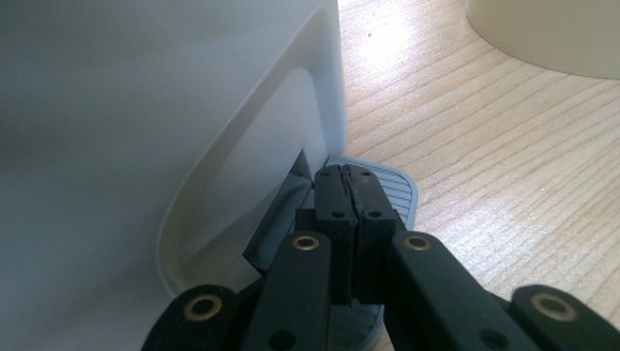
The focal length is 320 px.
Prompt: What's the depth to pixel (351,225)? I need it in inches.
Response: 2.9 in

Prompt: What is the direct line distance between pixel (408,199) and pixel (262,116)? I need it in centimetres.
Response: 6.0 cm

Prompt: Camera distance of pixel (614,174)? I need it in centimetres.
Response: 11.6 cm

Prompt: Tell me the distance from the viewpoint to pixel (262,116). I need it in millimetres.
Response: 82 mm

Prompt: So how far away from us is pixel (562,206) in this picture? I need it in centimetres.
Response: 11.3 cm

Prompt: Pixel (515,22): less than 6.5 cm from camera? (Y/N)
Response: N

